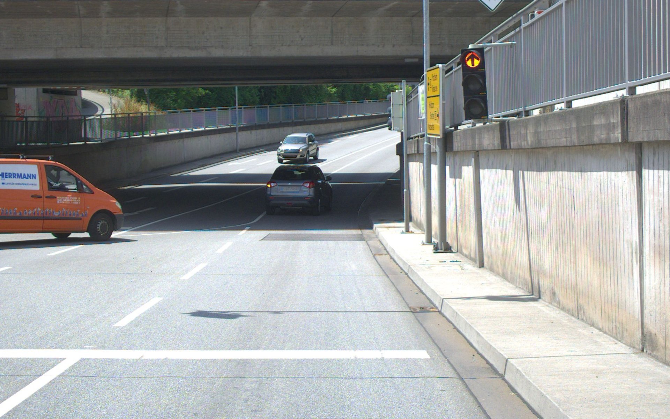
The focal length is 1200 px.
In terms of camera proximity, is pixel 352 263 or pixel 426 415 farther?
pixel 352 263

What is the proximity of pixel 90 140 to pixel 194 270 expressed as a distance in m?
35.7

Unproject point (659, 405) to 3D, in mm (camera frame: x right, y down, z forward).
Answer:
(2017, 1225, 7379)

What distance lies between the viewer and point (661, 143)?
27.7 feet

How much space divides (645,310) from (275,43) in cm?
2774

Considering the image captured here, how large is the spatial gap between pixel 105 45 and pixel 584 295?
26.0m

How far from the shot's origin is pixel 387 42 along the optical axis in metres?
36.8

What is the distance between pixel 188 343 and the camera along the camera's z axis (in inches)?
434

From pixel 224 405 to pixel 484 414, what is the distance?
1.74 metres

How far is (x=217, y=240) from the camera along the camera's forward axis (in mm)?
26973

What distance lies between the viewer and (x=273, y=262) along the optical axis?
2146 centimetres

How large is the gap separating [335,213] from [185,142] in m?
31.6

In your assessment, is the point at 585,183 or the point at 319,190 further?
the point at 319,190

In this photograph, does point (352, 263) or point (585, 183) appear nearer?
point (585, 183)

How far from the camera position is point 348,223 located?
3339 cm

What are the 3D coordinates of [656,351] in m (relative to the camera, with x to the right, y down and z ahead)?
(2.46, 1.10, 9.08)

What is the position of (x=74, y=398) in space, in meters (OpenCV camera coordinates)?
(-1.81, 1.34, 8.37)

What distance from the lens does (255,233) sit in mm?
29637

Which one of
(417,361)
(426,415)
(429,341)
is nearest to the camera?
(426,415)

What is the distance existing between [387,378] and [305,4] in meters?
26.3

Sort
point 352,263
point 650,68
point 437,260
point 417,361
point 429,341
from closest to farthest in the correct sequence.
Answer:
point 650,68 → point 417,361 → point 429,341 → point 437,260 → point 352,263

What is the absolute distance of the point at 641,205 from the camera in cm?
935

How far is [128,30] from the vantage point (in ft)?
116
